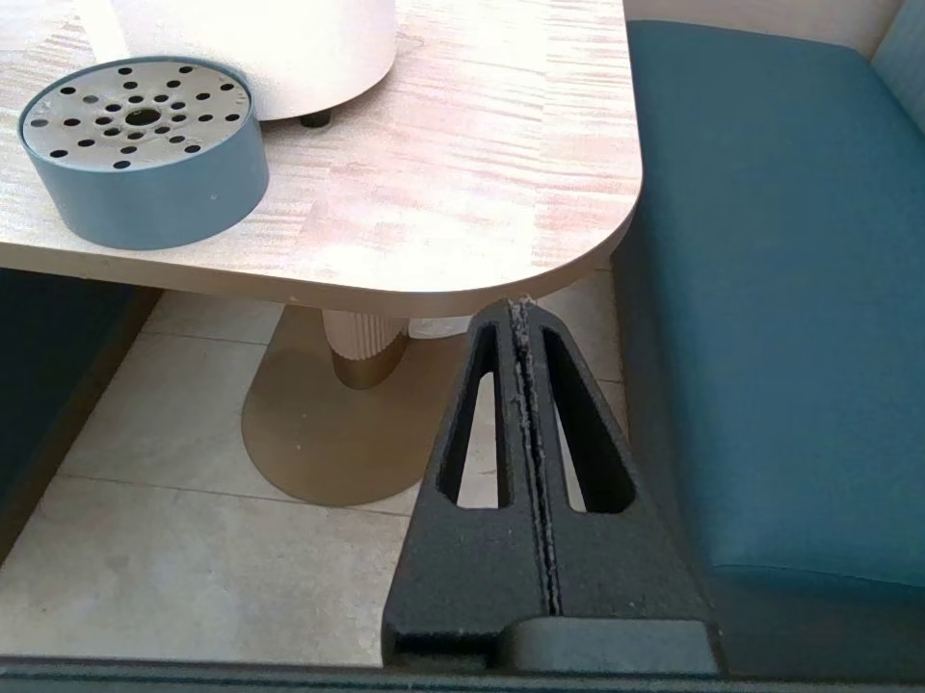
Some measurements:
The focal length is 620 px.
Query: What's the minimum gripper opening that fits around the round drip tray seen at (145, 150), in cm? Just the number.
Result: 11.2
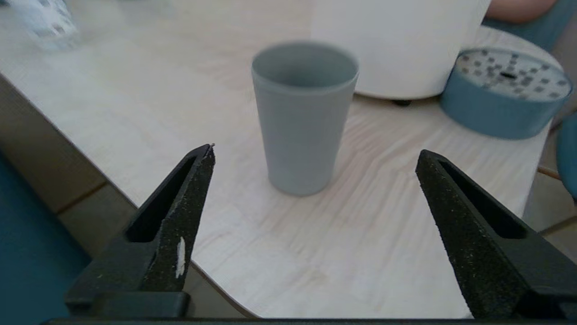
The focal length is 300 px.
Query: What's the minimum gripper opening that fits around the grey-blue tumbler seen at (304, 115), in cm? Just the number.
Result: 7.3
